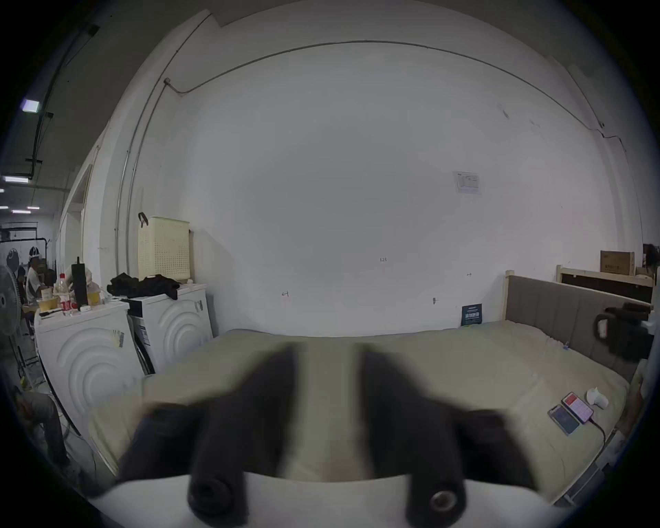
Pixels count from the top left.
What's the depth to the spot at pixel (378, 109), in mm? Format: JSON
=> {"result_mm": 1114}
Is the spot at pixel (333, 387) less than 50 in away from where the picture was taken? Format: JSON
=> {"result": true}
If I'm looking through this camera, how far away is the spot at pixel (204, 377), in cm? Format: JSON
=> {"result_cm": 63.3}
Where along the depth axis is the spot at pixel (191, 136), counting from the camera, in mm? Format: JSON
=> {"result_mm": 1311}
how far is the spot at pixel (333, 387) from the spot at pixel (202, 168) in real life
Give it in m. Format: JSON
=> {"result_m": 1.821}
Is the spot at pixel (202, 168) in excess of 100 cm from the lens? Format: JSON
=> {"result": true}
